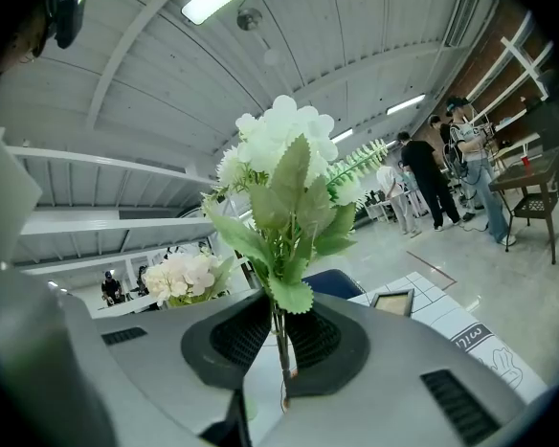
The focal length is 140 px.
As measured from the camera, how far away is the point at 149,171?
80.4 centimetres

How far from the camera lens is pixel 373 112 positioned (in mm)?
2643

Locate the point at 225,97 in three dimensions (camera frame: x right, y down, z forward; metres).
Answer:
(-0.696, -1.620, 1.417)

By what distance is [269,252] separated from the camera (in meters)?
0.088

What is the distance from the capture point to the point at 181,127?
5.005ft

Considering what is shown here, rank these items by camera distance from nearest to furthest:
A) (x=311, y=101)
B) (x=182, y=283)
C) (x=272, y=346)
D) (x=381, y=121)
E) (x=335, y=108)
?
(x=182, y=283) < (x=272, y=346) < (x=311, y=101) < (x=335, y=108) < (x=381, y=121)

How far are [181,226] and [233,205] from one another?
67.2cm

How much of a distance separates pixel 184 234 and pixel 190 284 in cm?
126.3

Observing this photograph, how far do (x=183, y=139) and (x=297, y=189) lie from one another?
250.4cm

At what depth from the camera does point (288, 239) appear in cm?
8.6

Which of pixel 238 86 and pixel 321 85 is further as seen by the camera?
pixel 321 85

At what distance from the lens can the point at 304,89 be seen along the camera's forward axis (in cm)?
163.4

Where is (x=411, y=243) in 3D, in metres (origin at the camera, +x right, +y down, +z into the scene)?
(2.659, 0.432, 2.330)

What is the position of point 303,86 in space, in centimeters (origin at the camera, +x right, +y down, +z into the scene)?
(37.1, -203.2, 162.9)

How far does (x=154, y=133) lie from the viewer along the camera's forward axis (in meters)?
1.356

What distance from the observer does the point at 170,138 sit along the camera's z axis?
1578 mm

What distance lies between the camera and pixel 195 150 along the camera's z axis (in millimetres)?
2071

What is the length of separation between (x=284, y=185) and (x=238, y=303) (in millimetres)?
73

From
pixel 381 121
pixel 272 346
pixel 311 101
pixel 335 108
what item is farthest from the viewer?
pixel 381 121

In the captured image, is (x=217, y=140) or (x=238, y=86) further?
(x=217, y=140)

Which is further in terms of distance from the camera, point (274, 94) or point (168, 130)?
point (274, 94)

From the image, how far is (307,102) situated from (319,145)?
9.070 ft

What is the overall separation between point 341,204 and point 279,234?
0.048 metres
